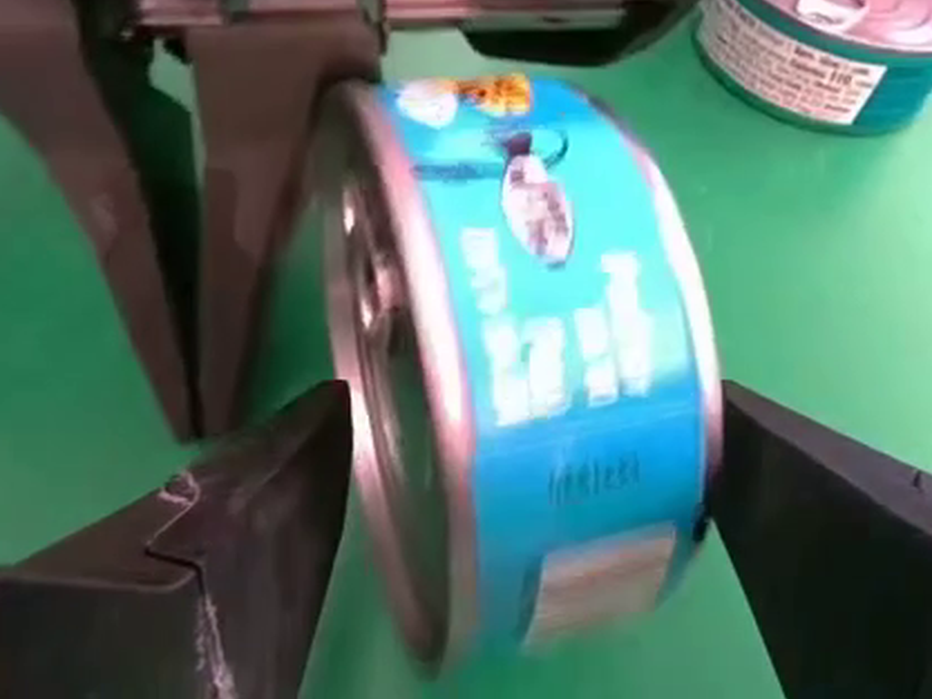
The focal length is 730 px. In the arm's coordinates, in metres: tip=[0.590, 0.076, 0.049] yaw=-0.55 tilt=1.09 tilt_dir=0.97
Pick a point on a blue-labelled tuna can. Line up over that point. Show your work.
Blue-labelled tuna can: at (530, 365)
Spot straight below the gripper: (542, 416)
Gap right in the image ≈ -0.008 m
Gap up in the image ≈ -0.014 m, after correcting for the viewing angle (in raw pixels, the point is above the landing spot)
Image right, in the arm's axes = (cos(yaw), sin(yaw)) = (cos(-0.55), sin(-0.55)) = (0.853, -0.523)
Image up, in the arm's axes = (-sin(yaw), cos(yaw)) = (0.523, 0.853)
Move = gap right × image right + gap up × image up = -0.008 × (0.853, -0.523) + (-0.014) × (0.523, 0.853) = (-0.014, -0.008) m
New position = tip + move = (0.590, 0.076) + (-0.014, -0.008) = (0.576, 0.068) m
Distance to move = √((-0.014)² + (-0.008)²) = 0.016 m
Lined up before the move (within 0.02 m)? 0.016 < 0.02, so yes
